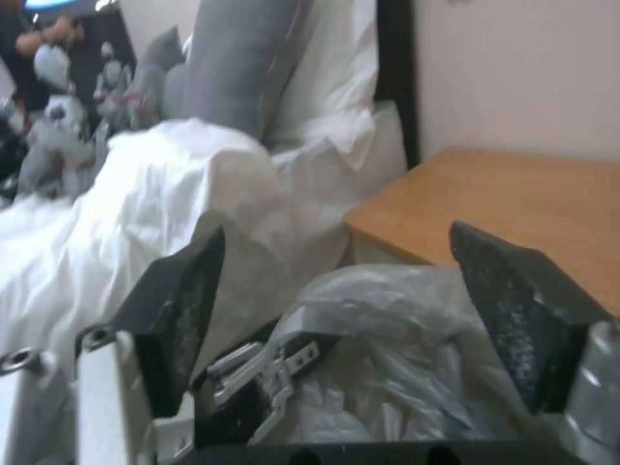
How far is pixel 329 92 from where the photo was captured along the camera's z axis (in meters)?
0.69

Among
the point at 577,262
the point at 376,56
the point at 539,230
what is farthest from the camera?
the point at 376,56

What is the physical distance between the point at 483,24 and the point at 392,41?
194 mm

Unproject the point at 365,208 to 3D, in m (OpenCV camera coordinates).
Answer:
(0.104, -0.033, 0.590)

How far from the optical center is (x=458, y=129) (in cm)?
70.2

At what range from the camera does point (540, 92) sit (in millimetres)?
552

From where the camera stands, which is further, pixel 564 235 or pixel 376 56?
pixel 376 56

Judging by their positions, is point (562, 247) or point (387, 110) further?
point (387, 110)

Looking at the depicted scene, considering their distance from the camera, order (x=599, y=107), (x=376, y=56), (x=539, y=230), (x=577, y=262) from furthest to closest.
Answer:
(x=376, y=56)
(x=599, y=107)
(x=539, y=230)
(x=577, y=262)

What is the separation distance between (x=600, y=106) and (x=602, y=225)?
20.9cm

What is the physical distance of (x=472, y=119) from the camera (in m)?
0.67

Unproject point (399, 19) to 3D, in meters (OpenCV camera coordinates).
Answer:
(0.202, -0.363, 0.708)

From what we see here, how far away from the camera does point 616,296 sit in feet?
0.98

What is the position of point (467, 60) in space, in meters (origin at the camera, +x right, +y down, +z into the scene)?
(0.323, -0.265, 0.639)

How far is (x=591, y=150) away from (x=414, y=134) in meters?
0.35

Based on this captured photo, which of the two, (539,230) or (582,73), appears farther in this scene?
(582,73)

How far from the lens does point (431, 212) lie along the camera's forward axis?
51.9 cm

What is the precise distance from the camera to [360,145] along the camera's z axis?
25.61 inches

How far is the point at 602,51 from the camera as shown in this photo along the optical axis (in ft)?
1.56

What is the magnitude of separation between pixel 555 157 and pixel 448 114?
0.23 metres

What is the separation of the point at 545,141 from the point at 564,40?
0.424ft

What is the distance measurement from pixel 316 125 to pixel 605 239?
1.622 ft

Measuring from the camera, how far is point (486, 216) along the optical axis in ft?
1.53
